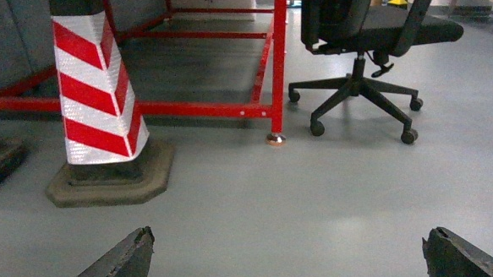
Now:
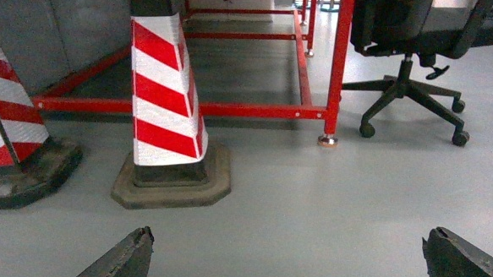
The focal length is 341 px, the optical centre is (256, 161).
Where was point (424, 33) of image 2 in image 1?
[365, 31]
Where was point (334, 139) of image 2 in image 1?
[282, 138]
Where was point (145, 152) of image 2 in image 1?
[76, 151]
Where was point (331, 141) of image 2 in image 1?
[278, 139]
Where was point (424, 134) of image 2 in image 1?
[375, 132]
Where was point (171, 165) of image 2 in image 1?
[103, 163]
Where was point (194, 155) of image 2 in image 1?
[126, 154]
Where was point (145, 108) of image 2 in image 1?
[73, 107]
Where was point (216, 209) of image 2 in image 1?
[146, 208]
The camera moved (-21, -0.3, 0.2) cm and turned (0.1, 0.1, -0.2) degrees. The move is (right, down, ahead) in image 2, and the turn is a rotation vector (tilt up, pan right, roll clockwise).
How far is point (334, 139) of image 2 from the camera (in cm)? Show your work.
Same point in image 1: (282, 138)
Lens distortion: small
Without the rotation = (282, 138) rotated by (-0.1, -0.1, 0.2) degrees = (281, 139)
Disparity in x = 281 − 334 = -53 px
Pixels from centre = 281 − 256 = 25 px
Depth = (focal length × move right − pixels from centre × move ahead) ÷ disparity = (341 × (-21) − 25 × 0.2) ÷ (-53) = (-7161 − 5) ÷ (-53) = -7166 ÷ (-53) = 135.2 cm
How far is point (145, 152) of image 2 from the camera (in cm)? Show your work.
Same point in image 1: (76, 151)
Lens distortion: small
Without the rotation = (76, 151) rotated by (-0.1, -0.1, 0.2) degrees = (75, 151)
Disparity in x = 75 − 145 = -70 px
Pixels from centre = 75 − 256 = -181 px
Depth = (focal length × move right − pixels from centre × move ahead) ÷ disparity = (341 × (-21) − (-181) × 0.2) ÷ (-70) = (-7161 − (-36.2)) ÷ (-70) = -7124.8 ÷ (-70) = 101.8 cm
